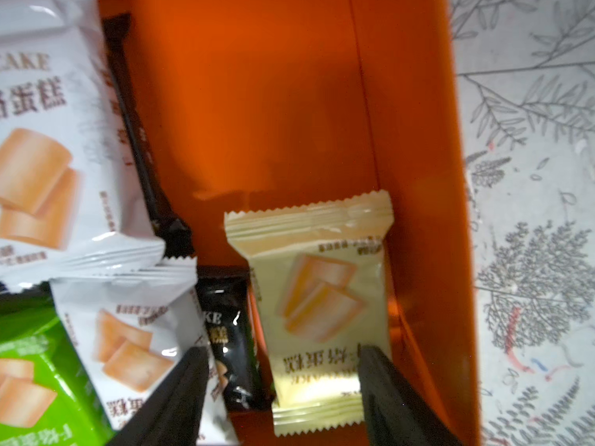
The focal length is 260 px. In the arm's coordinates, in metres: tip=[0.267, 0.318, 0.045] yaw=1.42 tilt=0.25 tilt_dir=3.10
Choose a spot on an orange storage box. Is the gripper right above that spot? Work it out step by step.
Orange storage box: pixel (293, 84)
Spot straight below the gripper: (284, 361)
Gap right in the image ≈ 0.002 m
Gap up in the image ≈ 0.091 m
Image right, in the arm's axes = (cos(yaw), sin(yaw)) = (cos(1.42), sin(1.42)) = (0.150, 0.989)
Image up, in the arm's axes = (-sin(yaw), cos(yaw)) = (-0.989, 0.150)
Move = gap right · image right + gap up · image up = 0.002 · (0.150, 0.989) + 0.091 · (-0.989, 0.150) = (-0.090, 0.016) m
Target = tip + move = (0.267, 0.318) + (-0.090, 0.016) = (0.177, 0.334) m
Length of the move = √((-0.090)² + 0.016²) = 0.091 m
Lined up (within 0.02 m)? 0.091 ≥ 0.02, so no
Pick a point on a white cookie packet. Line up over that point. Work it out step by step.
White cookie packet: pixel (131, 317)
Spot straight below the gripper: (284, 361)
Gap right in the image ≈ -0.049 m
Gap up in the image ≈ 0.020 m
Image right, in the arm's axes = (cos(yaw), sin(yaw)) = (cos(1.42), sin(1.42)) = (0.150, 0.989)
Image up, in the arm's axes = (-sin(yaw), cos(yaw)) = (-0.989, 0.150)
Move = gap right · image right + gap up · image up = -0.049 · (0.150, 0.989) + 0.020 · (-0.989, 0.150) = (-0.027, -0.045) m
Target = tip + move = (0.267, 0.318) + (-0.027, -0.045) = (0.240, 0.273) m
Length of the move = √((-0.027)² + (-0.045)²) = 0.052 m
Lined up before the move (within 0.02 m)? 0.052 ≥ 0.02, so no
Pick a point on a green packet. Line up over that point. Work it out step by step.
Green packet: pixel (2, 358)
Spot straight below the gripper: (284, 361)
Gap right in the image ≈ -0.098 m
Gap up in the image ≈ 0.002 m
Image right, in the arm's axes = (cos(yaw), sin(yaw)) = (cos(1.42), sin(1.42)) = (0.150, 0.989)
Image up, in the arm's axes = (-sin(yaw), cos(yaw)) = (-0.989, 0.150)
Move = gap right · image right + gap up · image up = -0.098 · (0.150, 0.989) + 0.002 · (-0.989, 0.150) = (-0.017, -0.097) m
Target = tip + move = (0.267, 0.318) + (-0.017, -0.097) = (0.250, 0.221) m
Length of the move = √((-0.017)² + (-0.097)²) = 0.098 m
Lined up before the move (within 0.02 m)? 0.098 ≥ 0.02, so no
